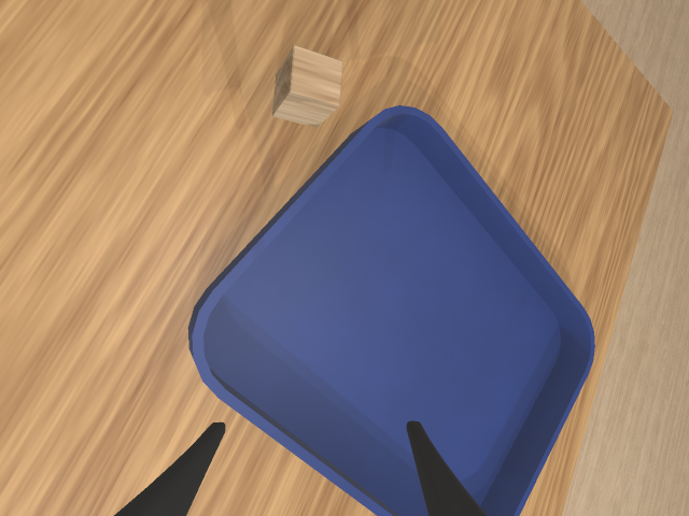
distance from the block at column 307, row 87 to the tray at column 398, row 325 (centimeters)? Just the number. 16.8
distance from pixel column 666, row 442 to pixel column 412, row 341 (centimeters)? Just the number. 185.2
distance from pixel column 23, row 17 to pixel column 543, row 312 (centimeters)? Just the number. 40.6
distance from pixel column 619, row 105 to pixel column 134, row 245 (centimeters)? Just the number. 47.4
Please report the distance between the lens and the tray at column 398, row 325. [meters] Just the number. 0.283
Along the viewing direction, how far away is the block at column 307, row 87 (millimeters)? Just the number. 222
